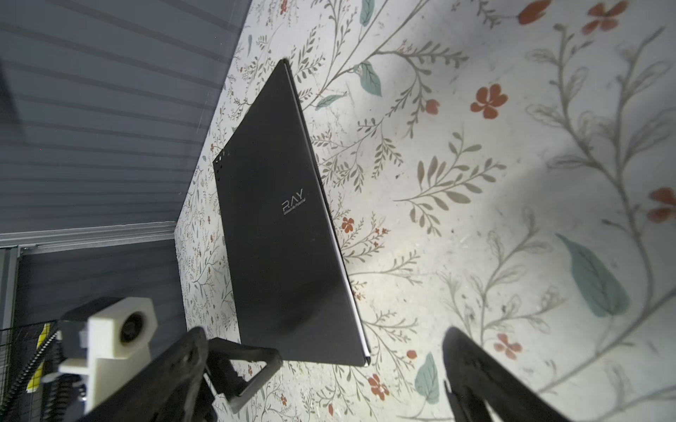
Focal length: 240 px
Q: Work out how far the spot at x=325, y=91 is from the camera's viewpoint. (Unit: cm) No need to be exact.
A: 23 cm.
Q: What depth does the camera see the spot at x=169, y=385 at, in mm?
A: 68 mm.
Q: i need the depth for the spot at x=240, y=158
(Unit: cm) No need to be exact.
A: 35 cm.
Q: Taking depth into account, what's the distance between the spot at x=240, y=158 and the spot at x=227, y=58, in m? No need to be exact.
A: 0.21 m.
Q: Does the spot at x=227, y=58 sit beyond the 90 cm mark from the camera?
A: No.
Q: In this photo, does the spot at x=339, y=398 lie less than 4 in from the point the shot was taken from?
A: No.
